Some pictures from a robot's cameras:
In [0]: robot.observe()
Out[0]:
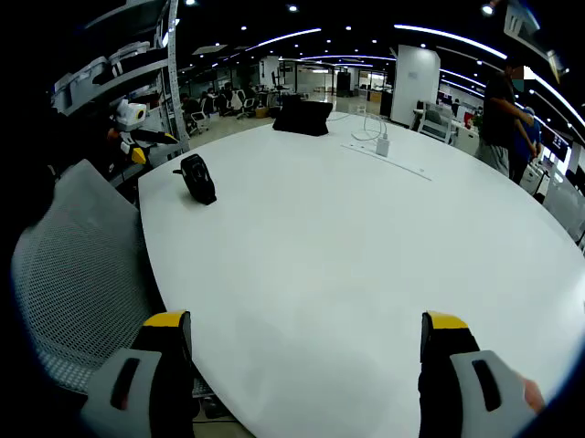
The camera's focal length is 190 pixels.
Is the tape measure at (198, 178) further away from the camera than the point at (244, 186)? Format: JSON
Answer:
{"value": false}
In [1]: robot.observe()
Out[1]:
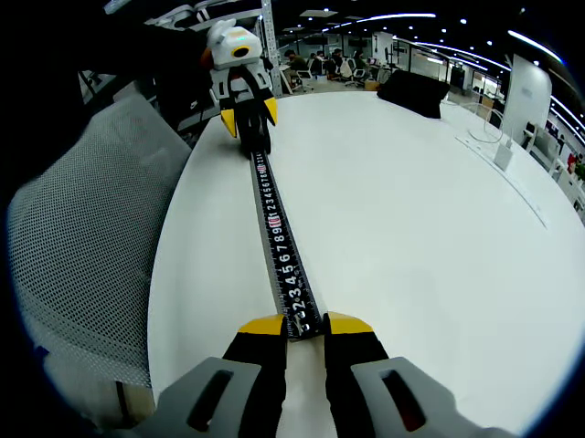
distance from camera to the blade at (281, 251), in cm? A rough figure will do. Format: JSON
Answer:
{"value_cm": 16}
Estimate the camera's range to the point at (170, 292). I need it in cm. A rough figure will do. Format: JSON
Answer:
{"value_cm": 15}
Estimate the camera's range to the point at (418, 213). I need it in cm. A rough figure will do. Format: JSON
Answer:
{"value_cm": 18}
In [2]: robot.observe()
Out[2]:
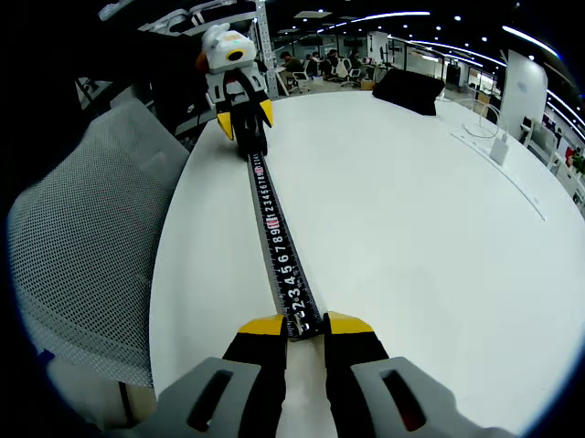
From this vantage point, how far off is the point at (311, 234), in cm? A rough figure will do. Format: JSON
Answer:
{"value_cm": 18}
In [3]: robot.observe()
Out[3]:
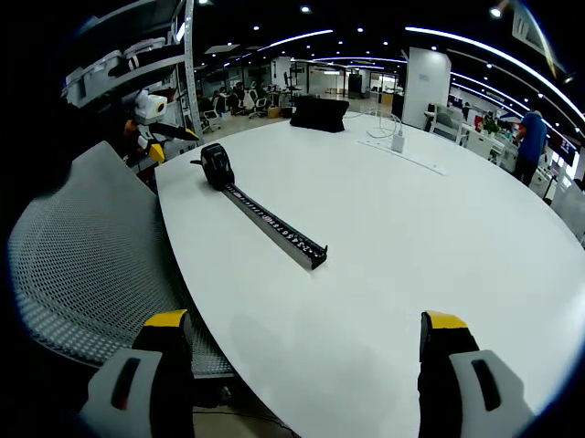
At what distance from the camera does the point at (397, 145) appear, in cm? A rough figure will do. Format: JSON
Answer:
{"value_cm": 49}
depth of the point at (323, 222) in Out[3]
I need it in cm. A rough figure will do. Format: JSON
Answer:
{"value_cm": 28}
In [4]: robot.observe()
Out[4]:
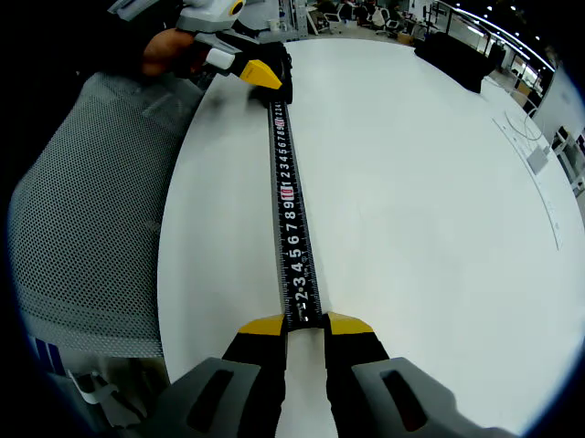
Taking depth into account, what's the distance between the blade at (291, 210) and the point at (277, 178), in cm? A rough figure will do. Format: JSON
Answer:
{"value_cm": 3}
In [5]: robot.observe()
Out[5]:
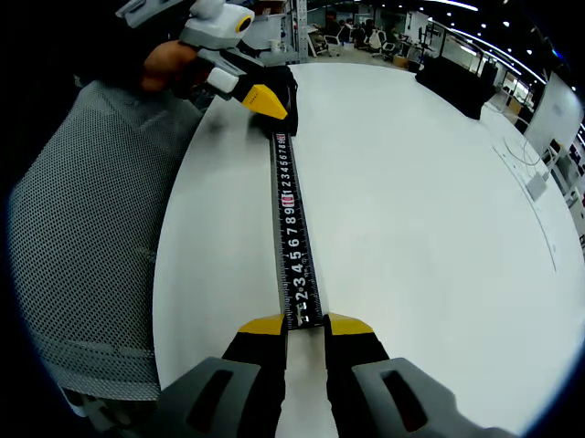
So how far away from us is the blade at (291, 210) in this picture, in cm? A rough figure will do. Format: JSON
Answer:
{"value_cm": 16}
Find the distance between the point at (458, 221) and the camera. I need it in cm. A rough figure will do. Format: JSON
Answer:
{"value_cm": 15}
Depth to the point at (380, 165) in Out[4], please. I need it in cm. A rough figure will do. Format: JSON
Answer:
{"value_cm": 17}
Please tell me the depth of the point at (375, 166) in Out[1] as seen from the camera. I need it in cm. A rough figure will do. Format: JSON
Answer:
{"value_cm": 24}
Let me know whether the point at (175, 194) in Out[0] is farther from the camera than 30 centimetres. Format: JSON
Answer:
{"value": true}
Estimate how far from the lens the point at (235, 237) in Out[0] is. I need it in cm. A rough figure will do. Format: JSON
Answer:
{"value_cm": 28}
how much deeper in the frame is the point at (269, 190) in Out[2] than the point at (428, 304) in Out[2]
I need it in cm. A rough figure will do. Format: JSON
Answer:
{"value_cm": 10}
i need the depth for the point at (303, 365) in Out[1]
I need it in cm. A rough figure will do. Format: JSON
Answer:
{"value_cm": 10}
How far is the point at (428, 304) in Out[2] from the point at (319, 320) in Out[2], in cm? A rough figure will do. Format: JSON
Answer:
{"value_cm": 9}
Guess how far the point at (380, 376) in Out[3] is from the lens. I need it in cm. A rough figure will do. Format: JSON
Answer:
{"value_cm": 12}
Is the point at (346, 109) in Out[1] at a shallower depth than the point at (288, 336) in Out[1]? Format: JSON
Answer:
{"value": false}
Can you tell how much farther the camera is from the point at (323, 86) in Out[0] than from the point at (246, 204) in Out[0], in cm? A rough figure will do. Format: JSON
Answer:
{"value_cm": 461}
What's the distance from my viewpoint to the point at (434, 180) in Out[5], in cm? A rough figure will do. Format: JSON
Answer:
{"value_cm": 18}
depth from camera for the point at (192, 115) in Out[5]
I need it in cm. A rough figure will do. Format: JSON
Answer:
{"value_cm": 28}
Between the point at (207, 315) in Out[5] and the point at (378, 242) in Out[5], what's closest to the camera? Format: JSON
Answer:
{"value": "point at (207, 315) in Out[5]"}
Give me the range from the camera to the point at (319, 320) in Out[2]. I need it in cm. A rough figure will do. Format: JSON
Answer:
{"value_cm": 12}
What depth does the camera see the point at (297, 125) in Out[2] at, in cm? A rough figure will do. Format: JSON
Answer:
{"value_cm": 36}
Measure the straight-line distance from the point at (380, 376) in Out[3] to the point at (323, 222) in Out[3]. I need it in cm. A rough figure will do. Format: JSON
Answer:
{"value_cm": 21}
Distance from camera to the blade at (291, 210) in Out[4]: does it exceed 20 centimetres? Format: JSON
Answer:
{"value": false}
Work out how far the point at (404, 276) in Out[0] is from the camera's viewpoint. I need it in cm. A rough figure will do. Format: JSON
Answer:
{"value_cm": 22}
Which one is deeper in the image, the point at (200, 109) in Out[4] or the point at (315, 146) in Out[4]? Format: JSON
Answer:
{"value": "point at (200, 109) in Out[4]"}
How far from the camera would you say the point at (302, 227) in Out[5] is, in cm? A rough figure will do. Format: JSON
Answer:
{"value_cm": 15}
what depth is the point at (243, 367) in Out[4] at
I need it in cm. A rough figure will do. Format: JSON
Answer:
{"value_cm": 5}
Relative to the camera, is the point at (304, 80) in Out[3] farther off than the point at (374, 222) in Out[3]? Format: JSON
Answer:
{"value": true}
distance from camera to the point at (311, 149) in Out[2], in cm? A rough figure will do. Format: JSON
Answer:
{"value_cm": 28}
